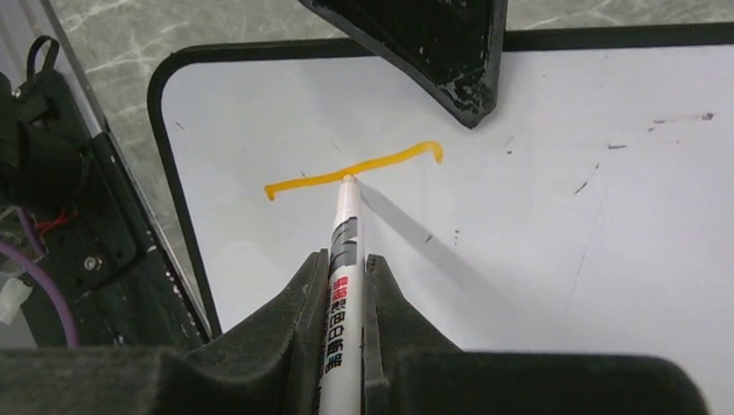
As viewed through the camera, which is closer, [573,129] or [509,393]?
[509,393]

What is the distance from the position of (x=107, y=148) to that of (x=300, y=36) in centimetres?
18.4

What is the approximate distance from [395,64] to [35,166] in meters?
0.32

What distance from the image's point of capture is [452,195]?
0.18 m

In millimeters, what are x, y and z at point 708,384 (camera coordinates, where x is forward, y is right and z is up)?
(198, 135, -70)

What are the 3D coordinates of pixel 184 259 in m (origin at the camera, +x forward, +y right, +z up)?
(0.389, -0.140, -0.040)

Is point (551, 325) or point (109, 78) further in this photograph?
point (109, 78)

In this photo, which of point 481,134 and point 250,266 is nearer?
point 481,134

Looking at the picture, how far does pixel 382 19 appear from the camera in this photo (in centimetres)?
13.5

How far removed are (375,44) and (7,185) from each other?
1.029 ft

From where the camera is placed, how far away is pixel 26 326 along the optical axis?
15.88 inches

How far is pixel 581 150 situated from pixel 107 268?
0.36 m

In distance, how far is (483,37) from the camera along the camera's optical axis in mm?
138

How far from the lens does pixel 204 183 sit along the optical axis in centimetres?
19.8

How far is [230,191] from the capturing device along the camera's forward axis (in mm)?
197

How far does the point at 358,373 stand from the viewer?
0.10 metres

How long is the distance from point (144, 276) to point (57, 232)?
8.4 cm

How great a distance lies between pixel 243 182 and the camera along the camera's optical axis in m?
0.19

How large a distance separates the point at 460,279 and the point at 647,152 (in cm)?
7.9

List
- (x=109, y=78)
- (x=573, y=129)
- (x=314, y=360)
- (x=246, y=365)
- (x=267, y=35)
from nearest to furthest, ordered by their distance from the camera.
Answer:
1. (x=246, y=365)
2. (x=314, y=360)
3. (x=573, y=129)
4. (x=267, y=35)
5. (x=109, y=78)

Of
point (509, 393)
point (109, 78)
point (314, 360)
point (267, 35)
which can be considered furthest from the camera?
point (109, 78)

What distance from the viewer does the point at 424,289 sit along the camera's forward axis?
8.01 inches

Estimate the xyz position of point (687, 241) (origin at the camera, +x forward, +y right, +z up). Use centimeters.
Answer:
(16.9, 10.9, -1.2)
